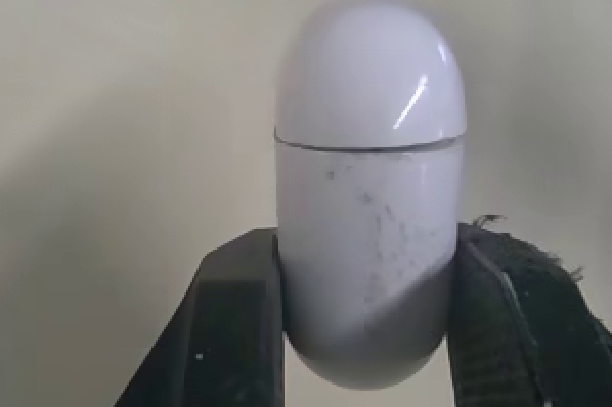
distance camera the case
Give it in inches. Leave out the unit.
3.1

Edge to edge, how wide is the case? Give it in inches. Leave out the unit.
0.8

